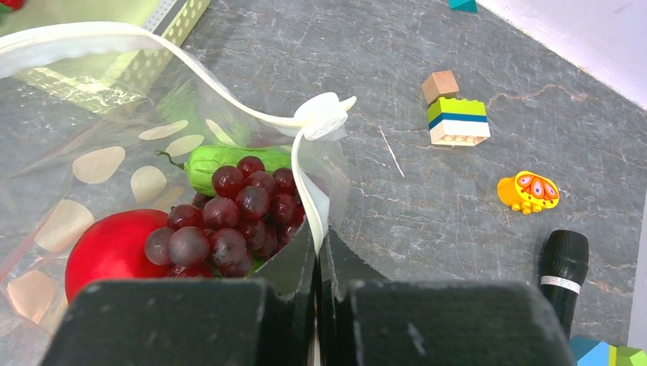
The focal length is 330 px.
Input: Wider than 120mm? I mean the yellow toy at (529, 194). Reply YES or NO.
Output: NO
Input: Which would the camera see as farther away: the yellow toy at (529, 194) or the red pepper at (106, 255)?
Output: yellow toy
